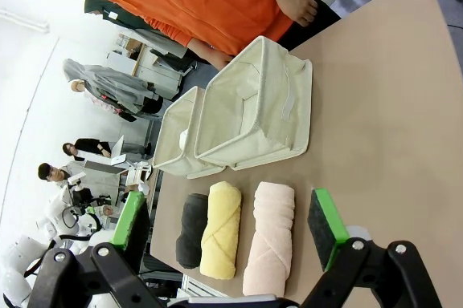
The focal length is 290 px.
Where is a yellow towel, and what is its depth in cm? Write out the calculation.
Location: (223, 212)
Edges: (205, 229), (238, 232)
Apparent size = sqrt((238 - 205)**2 + (232 - 229)**2) = 33 px
Real size ~ 7.4 cm
Distance = focal length * real size / apparent size = 290 * 7.4 / 33 = 65.0 cm
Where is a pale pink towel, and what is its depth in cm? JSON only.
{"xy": [267, 271], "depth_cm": 44.7}
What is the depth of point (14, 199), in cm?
378.5
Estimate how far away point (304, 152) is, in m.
0.552
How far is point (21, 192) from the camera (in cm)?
387.7
